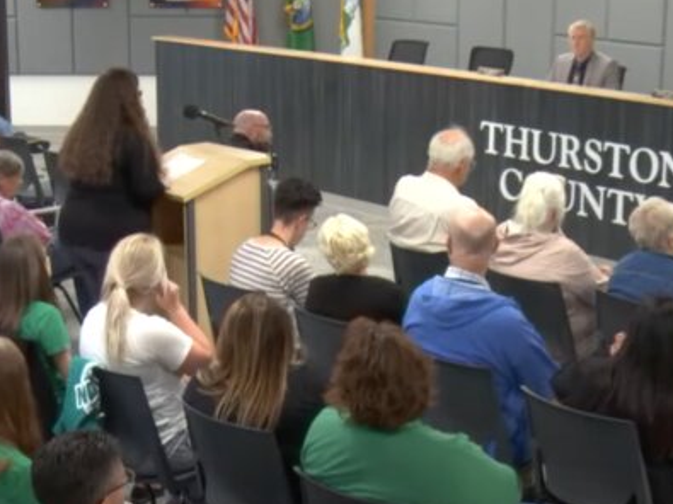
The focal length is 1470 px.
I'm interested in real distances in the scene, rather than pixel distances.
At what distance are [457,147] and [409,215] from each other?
41 cm

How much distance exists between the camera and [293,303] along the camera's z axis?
615cm

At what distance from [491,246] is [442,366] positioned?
1.72 feet

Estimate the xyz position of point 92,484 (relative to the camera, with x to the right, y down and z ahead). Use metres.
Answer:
(-0.56, 0.53, 3.35)

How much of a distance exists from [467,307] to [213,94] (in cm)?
748

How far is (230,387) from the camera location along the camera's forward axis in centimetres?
456

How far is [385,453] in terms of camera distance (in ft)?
12.9

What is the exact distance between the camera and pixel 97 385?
16.5 ft

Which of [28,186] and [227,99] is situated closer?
[28,186]

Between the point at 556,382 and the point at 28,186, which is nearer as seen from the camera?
the point at 556,382

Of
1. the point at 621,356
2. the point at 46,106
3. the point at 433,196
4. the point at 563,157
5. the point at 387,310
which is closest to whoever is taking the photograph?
the point at 621,356

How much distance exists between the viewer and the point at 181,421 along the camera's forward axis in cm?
513

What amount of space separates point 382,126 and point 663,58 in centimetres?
300

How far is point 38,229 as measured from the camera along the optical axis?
773 cm

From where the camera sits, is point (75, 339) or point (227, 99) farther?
point (227, 99)

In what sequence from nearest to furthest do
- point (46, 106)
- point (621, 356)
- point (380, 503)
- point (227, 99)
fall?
point (380, 503)
point (621, 356)
point (227, 99)
point (46, 106)

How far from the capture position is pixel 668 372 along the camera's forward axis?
465cm

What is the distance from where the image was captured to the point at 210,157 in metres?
7.38

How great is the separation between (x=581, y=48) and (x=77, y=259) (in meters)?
5.14

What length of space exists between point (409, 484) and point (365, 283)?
1.89m

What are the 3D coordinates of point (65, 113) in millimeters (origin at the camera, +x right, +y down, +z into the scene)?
(-2901, -1486, 15703)

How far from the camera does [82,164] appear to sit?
6721 mm

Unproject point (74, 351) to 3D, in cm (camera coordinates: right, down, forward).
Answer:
(-141, 54, 785)
